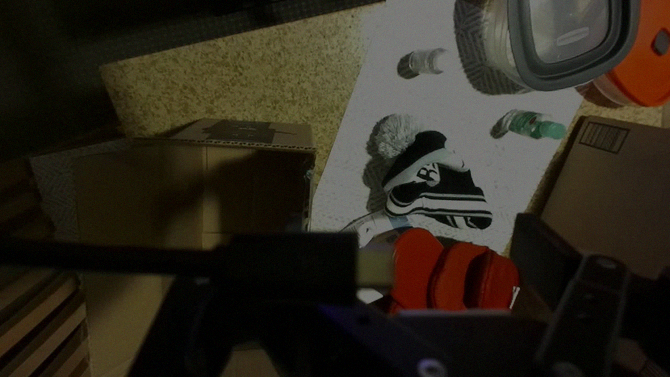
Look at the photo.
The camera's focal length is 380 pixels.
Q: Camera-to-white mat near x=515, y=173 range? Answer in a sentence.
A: I'd say 64.7 cm.
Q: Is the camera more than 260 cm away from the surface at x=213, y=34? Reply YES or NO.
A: NO
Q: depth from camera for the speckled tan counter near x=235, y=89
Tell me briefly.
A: Estimated at 55.3 cm.
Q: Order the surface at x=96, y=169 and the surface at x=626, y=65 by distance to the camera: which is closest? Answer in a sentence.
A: The surface at x=96, y=169 sits closer.
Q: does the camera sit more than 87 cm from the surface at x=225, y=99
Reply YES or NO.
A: NO
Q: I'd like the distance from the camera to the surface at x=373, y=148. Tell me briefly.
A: 60.5 cm from the camera.
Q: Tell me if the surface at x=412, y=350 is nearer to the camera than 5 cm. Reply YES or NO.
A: NO
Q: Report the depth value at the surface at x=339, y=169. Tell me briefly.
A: Estimated at 60.7 cm.
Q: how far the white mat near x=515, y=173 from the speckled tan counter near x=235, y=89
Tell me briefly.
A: Roughly 47.1 cm.
